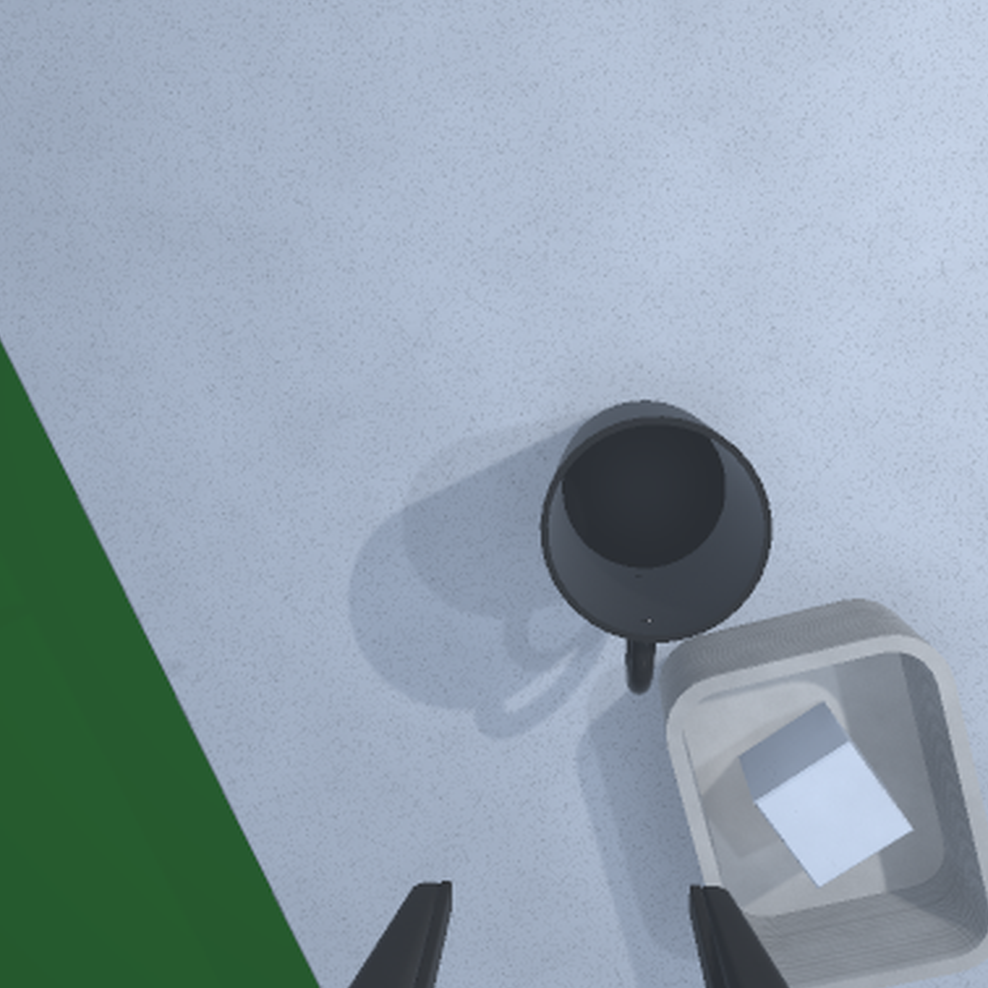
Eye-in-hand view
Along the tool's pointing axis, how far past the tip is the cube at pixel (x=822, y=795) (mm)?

Approximately 255 mm

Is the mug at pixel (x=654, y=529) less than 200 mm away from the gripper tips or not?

No

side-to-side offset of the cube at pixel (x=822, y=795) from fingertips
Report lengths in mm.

113 mm right

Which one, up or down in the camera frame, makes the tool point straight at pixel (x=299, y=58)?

Up

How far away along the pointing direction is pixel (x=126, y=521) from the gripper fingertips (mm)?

Approximately 320 mm

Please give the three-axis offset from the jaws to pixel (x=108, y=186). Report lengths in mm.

226 mm left, 175 mm up, 316 mm forward

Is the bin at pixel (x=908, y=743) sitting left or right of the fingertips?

Right

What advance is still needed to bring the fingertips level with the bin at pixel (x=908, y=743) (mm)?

Approximately 304 mm

